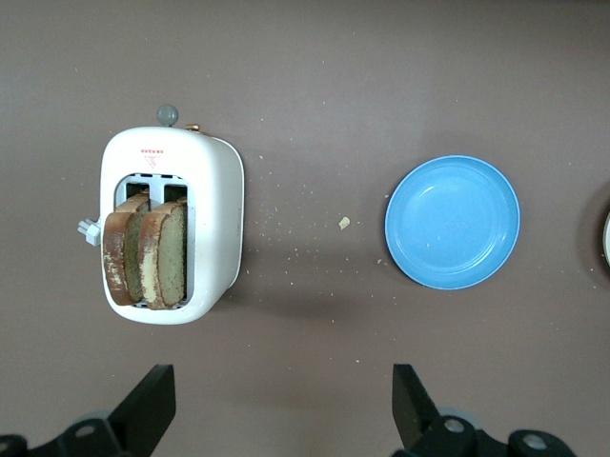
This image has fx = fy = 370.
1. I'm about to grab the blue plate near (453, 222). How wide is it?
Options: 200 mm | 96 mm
200 mm
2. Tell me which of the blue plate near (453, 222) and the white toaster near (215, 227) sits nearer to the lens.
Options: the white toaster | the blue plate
the white toaster
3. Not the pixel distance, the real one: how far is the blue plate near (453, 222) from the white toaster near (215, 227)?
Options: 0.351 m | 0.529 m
0.351 m
